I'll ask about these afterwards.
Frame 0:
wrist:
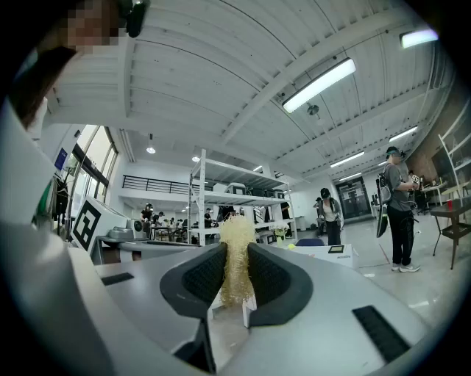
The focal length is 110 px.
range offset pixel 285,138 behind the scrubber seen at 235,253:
244 cm
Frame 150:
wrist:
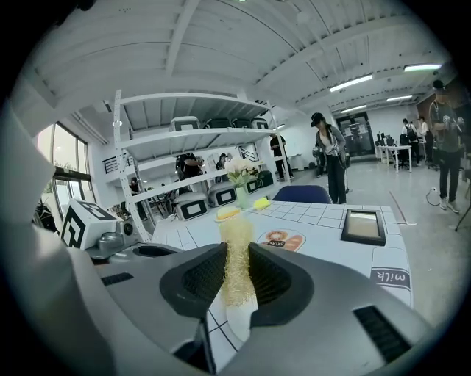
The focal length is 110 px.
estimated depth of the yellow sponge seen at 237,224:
11 cm
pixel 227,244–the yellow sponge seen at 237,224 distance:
2 cm
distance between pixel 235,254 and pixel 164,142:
112 cm
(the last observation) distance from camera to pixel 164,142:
85 cm
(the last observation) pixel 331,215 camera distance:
31 cm
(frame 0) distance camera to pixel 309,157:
339 cm
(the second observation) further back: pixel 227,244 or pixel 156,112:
pixel 156,112
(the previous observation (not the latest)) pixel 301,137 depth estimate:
247 cm
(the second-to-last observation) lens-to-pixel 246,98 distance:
153 cm
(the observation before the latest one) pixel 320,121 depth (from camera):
159 cm
